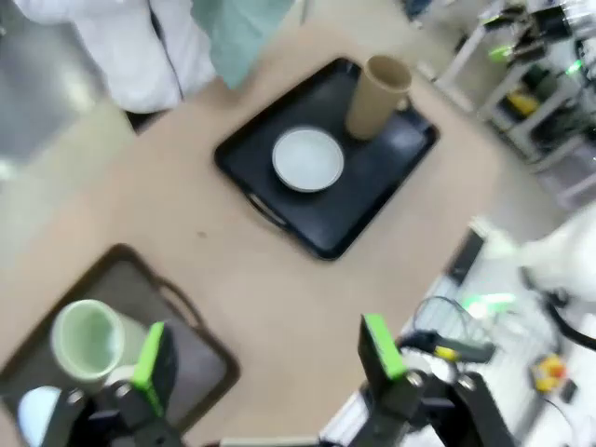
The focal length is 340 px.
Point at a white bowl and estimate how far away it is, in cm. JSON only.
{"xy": [307, 157], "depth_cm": 56.5}
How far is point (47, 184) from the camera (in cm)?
140.4
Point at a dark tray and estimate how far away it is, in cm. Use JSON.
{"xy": [326, 219], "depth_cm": 57.7}
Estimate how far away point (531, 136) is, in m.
1.79
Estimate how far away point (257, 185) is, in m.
0.58
